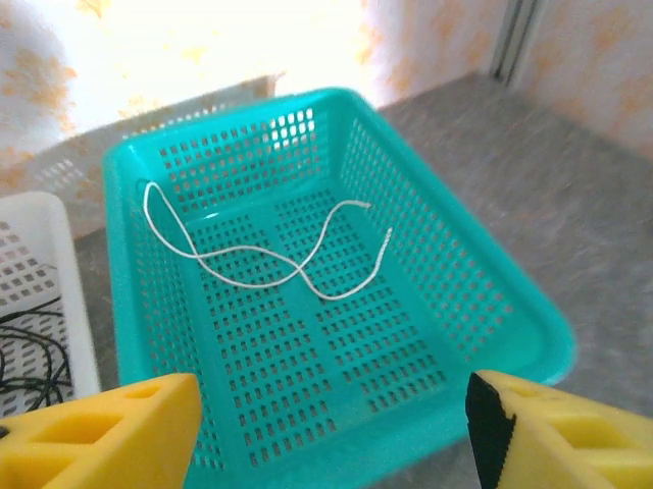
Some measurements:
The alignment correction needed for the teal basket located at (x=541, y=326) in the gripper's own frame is 134 millimetres right and 82 millimetres down.
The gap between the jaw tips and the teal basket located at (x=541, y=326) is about 207 millimetres.
